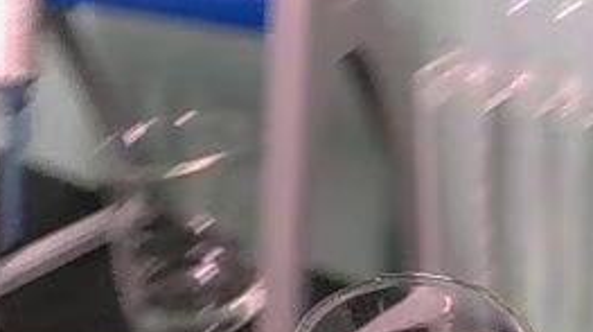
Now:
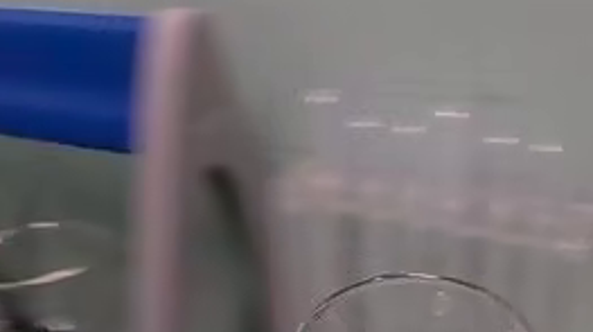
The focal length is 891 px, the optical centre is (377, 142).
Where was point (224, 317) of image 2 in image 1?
[365, 222]
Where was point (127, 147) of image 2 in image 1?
[260, 27]
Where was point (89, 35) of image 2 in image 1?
out of view
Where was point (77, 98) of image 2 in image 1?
out of view
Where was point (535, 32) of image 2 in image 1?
out of view
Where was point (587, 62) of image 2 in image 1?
out of view
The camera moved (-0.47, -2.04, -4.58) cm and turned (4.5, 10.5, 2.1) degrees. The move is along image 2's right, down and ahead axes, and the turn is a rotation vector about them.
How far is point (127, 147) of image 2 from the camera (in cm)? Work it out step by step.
In image 1: (260, 27)
Lens distortion: small
With the camera's turn undone = (260, 27) rotated by (-4.5, -10.5, -2.1) degrees = (86, 102)
Parallax in y = 102 − 147 = -45 px
Pixels from centre = 102 − 142 = -40 px
Depth = (focal length × move down − pixels from centre × move ahead) / parallax = (891 × (-2.04) − (-40) × (-4.58)) / (-45) = (-1817.64 − 183.2) / (-45) = -2000.84 / (-45) = 44.5 cm
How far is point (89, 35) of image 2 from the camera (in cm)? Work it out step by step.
In image 1: out of view, so can't triangulate
Estimated depth ≈ 45.2 cm
